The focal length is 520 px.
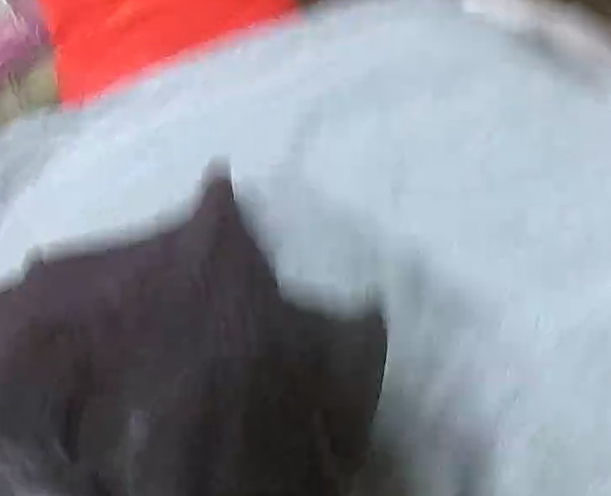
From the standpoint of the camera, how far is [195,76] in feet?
1.968

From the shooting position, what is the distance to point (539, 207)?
0.253 m

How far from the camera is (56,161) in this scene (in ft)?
1.892

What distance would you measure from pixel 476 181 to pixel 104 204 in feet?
1.014

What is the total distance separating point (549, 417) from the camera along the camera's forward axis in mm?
169

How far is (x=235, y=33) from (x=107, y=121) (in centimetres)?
21.1

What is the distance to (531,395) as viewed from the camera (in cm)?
17.8

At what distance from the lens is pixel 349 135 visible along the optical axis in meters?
0.363

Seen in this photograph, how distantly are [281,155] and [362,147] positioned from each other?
0.204ft

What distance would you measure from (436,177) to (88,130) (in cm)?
47.3

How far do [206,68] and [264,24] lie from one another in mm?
132

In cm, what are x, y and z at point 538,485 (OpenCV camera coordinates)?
(8.1, 7.7, 15.1)

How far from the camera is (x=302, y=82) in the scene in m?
0.469

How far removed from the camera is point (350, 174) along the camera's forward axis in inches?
12.81

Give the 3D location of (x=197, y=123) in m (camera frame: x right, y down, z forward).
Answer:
(-0.101, -0.123, 0.485)

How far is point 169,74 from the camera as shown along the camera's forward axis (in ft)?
2.110

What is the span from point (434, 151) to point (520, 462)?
0.207 metres

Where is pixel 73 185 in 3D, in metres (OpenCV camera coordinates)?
(-0.236, -0.075, 0.500)
